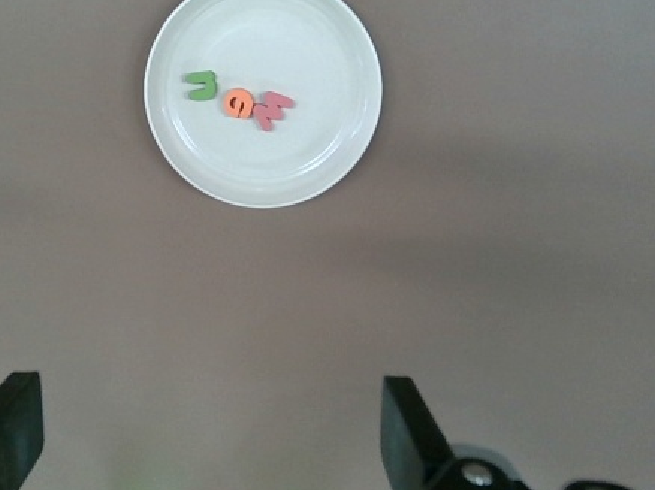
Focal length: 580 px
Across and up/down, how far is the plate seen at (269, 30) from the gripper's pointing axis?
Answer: right 1.0in; up 5.7in
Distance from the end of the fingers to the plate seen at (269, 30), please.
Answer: 14.6in
